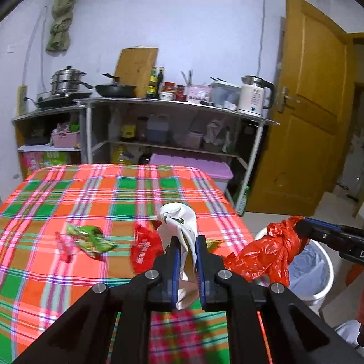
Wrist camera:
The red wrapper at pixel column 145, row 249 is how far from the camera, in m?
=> ~0.246 m
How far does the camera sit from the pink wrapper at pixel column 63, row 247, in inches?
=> ~7.4 in
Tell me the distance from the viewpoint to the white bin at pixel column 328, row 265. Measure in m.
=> ~0.279 m
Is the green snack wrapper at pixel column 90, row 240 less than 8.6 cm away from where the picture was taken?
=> no
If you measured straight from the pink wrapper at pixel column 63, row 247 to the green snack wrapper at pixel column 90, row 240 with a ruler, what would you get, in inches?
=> ~1.8 in
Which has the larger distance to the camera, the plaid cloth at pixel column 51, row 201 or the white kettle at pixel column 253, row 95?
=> the white kettle
